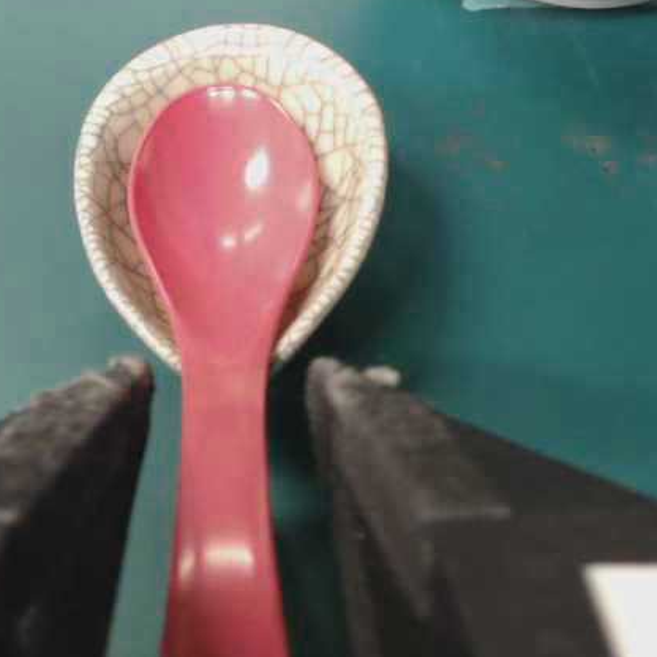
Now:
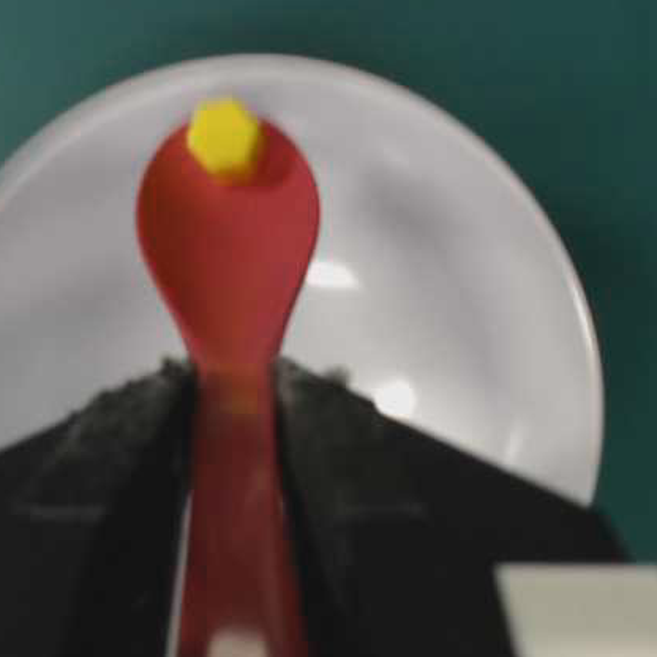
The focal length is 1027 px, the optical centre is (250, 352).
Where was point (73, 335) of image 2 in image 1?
out of view
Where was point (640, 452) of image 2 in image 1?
out of view
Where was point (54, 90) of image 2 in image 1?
out of view
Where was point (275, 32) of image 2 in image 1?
out of view
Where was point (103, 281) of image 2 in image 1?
out of view
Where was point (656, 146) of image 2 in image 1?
out of view
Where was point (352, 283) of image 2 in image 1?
out of view
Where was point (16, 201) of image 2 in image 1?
out of view
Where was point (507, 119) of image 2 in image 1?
out of view
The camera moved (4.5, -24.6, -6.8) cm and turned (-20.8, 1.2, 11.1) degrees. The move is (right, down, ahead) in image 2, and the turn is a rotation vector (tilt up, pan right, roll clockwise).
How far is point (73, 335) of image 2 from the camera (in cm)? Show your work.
Same point in image 1: out of view, so can't triangulate
Depth by eye ~ 26.6 cm
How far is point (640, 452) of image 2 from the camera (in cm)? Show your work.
Same point in image 1: out of view, so can't triangulate
Depth by eye ~ 27.8 cm
